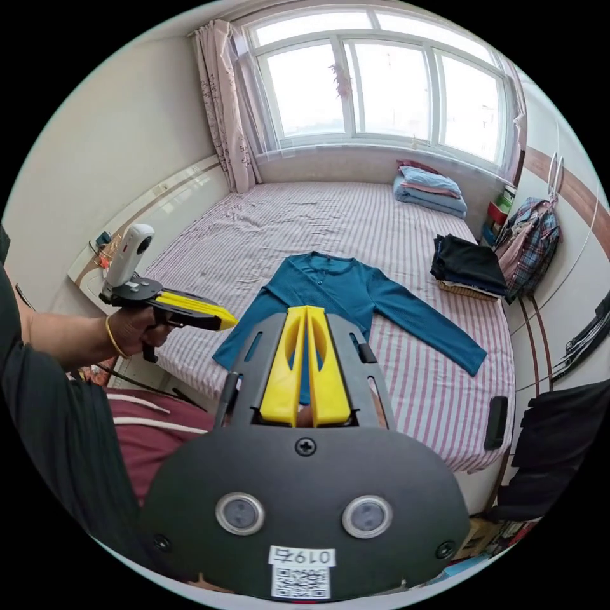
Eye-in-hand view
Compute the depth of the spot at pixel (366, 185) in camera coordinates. 1.422 metres
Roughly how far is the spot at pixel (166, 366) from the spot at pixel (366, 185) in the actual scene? 2.080 metres
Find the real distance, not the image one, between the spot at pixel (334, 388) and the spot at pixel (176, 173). 2.086 metres
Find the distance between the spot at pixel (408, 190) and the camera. 1.053 metres
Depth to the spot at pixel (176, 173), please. 1.112 metres
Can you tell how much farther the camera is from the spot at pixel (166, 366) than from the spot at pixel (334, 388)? 0.616 metres
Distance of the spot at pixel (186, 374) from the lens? 0.636 metres
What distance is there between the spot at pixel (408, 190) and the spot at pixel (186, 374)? 1.803 metres
